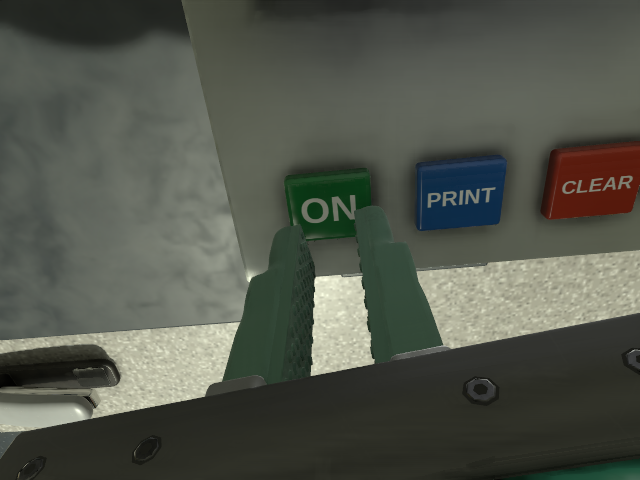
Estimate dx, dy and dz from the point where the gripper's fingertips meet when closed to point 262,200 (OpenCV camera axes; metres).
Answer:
(-0.031, -0.017, 0.028)

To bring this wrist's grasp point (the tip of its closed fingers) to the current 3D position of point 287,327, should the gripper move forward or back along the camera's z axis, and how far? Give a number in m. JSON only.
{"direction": "back", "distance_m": 0.052}

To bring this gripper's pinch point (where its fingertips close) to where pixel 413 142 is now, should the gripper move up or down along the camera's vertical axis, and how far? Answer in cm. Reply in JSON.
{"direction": "up", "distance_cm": 4.0}

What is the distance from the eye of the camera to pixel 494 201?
0.562 feet

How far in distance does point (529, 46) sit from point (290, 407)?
15.3cm

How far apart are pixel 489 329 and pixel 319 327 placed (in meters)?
0.17

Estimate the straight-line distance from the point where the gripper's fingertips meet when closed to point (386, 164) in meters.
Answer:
0.04

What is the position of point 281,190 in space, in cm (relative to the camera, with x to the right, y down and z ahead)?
(-1.7, -2.2, 17.8)

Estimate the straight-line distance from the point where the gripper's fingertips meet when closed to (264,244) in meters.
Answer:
0.05

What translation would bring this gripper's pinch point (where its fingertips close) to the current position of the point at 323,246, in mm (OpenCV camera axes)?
(-3, 3, 39)

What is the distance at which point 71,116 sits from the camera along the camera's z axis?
0.984 ft

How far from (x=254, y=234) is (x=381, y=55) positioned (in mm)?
93

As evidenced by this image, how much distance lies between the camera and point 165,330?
41.6 cm

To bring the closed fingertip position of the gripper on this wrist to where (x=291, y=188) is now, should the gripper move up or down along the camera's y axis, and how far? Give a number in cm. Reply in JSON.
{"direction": "up", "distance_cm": 2.1}

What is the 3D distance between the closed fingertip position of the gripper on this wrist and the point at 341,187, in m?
0.03

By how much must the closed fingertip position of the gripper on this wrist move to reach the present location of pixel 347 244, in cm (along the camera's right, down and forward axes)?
(0.8, 0.2, 3.9)

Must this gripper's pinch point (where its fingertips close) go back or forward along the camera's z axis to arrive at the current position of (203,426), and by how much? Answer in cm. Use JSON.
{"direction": "back", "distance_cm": 8.9}

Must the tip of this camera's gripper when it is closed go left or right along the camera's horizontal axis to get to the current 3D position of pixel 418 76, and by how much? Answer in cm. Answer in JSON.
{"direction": "right", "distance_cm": 3.2}

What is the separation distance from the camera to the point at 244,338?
0.327ft

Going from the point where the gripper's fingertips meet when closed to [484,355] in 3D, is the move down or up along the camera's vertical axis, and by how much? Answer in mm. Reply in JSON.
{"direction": "down", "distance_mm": 17}
